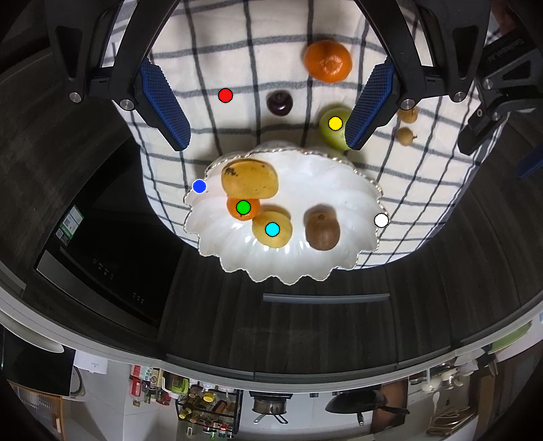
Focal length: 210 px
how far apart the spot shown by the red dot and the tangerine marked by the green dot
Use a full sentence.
A straight line from the spot shown by the red dot to the tangerine marked by the green dot would be 14.7 cm long.
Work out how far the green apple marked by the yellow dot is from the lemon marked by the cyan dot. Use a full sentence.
From the green apple marked by the yellow dot to the lemon marked by the cyan dot it is 17.0 cm.
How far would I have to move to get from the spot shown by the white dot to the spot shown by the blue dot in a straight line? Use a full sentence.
The distance of the spot shown by the white dot from the spot shown by the blue dot is about 24.0 cm.
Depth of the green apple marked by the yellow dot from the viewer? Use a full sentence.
The green apple marked by the yellow dot is at a depth of 19.3 cm.
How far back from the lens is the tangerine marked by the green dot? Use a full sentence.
The range from the camera to the tangerine marked by the green dot is 28.2 cm.
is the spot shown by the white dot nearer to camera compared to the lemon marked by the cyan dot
Yes.
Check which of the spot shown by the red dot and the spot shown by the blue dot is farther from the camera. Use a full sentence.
Of the spot shown by the red dot and the spot shown by the blue dot, the camera is farther from the spot shown by the blue dot.
